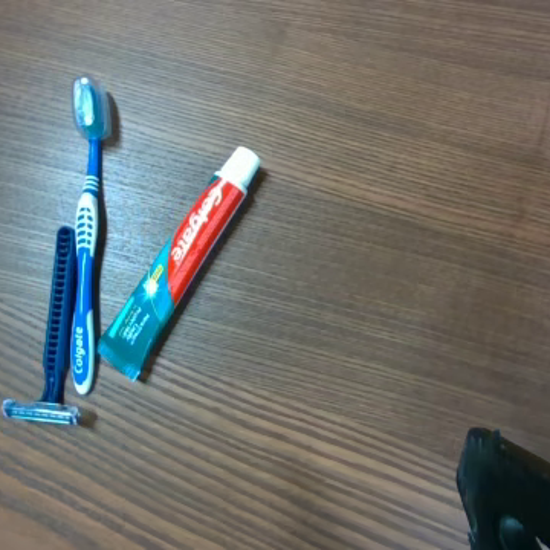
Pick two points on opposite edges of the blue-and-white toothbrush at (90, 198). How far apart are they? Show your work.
Actual span ≈ 18.4 cm
Edges: (89, 390), (91, 80)
Apparent span = √((91 - 89)² + (390 - 80)²) = 310 px
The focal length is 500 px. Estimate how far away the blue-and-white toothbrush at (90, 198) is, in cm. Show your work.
Distance from the camera = focal length × actual span / apparent span = 500 × 18.4 / 310 = 29.7 cm
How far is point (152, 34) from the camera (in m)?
0.322
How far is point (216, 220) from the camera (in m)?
0.275
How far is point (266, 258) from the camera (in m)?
0.290
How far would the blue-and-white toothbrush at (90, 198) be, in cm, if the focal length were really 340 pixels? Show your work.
Distance from the camera = focal length × actual span / apparent span = 340 × 18.4 / 310 = 20.2 cm
